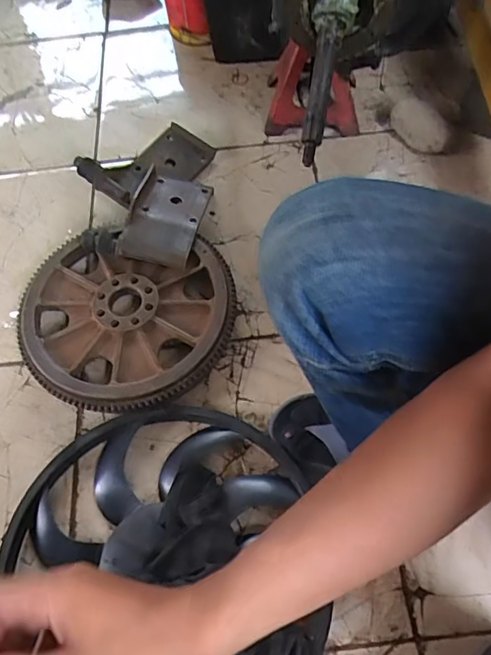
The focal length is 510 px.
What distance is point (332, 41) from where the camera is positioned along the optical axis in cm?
63.6

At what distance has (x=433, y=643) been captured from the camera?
0.579 m

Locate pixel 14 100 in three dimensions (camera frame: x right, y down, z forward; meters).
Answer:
(-0.454, -0.447, 1.009)

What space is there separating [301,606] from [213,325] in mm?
453

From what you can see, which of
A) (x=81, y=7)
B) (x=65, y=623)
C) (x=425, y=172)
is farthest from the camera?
(x=81, y=7)

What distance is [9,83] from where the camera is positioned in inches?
40.70

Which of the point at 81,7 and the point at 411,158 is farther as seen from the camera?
the point at 81,7

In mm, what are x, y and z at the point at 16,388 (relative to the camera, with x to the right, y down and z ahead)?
(-333, 89, 745)

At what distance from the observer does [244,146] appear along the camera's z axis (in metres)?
0.940

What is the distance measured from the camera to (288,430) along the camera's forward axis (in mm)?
660

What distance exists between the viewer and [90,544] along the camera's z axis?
62.7cm

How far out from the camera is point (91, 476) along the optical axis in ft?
2.274

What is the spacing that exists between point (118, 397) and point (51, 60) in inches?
30.09

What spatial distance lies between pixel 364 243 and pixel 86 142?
2.680 feet

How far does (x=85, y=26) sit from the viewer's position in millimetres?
1154

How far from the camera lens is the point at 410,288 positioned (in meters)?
0.305

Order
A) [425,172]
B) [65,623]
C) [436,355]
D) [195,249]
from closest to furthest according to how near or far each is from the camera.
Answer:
[65,623]
[436,355]
[195,249]
[425,172]

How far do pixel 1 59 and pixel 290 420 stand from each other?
3.196 ft

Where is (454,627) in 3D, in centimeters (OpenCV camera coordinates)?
(23.8, 34.2, 58.6)

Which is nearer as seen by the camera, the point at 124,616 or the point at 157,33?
the point at 124,616

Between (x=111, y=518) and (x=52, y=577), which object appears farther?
(x=111, y=518)

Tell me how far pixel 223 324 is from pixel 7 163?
0.560 m

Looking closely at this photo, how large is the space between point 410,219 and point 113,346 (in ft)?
1.698
